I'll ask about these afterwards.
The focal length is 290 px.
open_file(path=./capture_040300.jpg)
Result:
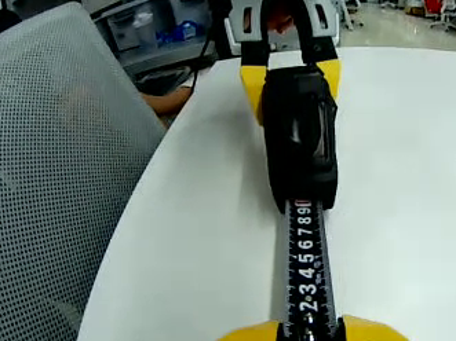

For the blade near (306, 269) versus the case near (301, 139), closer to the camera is the blade.
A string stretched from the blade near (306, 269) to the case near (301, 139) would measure 77 mm.
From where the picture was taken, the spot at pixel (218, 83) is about 449 mm away.
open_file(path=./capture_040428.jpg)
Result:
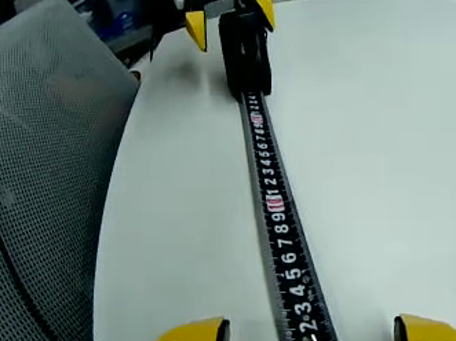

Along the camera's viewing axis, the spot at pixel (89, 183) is 279 mm out.
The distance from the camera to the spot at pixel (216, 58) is 411 mm.
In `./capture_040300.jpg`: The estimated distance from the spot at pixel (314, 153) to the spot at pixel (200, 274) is 105 mm.
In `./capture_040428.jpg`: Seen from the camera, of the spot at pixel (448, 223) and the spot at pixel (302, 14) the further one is the spot at pixel (302, 14).
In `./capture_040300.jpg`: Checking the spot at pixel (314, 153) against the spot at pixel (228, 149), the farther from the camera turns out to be the spot at pixel (228, 149).
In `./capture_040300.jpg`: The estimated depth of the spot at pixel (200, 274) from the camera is 179 mm.
